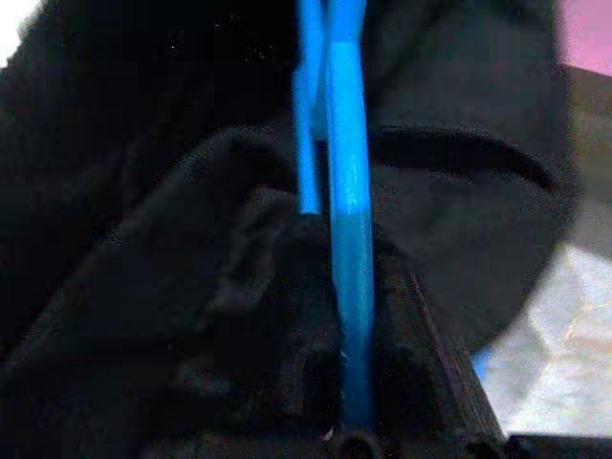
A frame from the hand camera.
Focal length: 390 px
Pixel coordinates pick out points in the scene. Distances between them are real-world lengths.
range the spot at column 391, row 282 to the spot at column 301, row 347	2.2 centimeters
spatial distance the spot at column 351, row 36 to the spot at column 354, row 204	3.5 centimeters
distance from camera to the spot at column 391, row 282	7.0 centimeters
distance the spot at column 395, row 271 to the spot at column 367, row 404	2.4 centimeters
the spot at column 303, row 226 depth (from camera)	9.3 centimeters
